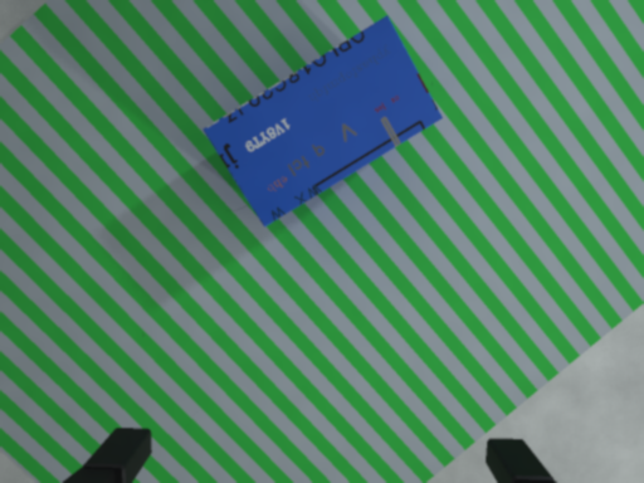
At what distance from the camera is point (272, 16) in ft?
0.922

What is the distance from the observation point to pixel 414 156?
299mm

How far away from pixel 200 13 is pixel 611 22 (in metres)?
0.284

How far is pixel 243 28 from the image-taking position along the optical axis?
281mm

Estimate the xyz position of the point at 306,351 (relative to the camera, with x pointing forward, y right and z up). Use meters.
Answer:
(0.312, -0.012, -0.082)

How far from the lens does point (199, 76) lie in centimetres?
28.3

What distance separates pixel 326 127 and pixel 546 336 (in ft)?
0.785

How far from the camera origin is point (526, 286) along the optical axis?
1.037 feet

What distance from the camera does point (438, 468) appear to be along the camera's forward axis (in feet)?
1.086

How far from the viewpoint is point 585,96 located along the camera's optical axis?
11.83 inches

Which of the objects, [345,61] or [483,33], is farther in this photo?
[483,33]

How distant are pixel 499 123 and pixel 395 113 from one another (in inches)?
4.82

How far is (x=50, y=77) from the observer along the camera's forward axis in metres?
0.278

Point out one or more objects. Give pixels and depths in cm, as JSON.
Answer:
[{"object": "box", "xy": [323, 122], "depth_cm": 21.5}]

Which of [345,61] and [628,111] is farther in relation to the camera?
[628,111]

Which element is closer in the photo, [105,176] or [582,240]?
[105,176]

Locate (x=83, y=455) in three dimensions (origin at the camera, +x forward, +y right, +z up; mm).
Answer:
(312, -177, -159)

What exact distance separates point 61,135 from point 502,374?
1.185 feet
